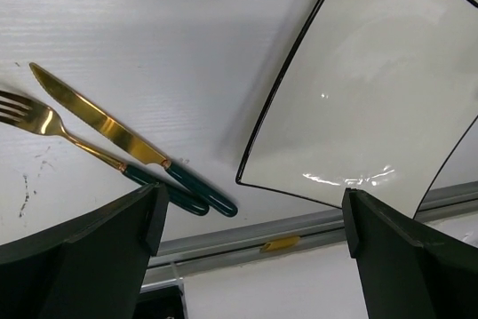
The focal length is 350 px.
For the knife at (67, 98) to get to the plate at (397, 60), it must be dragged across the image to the right.
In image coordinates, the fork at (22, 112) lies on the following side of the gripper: left.
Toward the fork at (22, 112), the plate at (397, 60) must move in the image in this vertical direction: down.
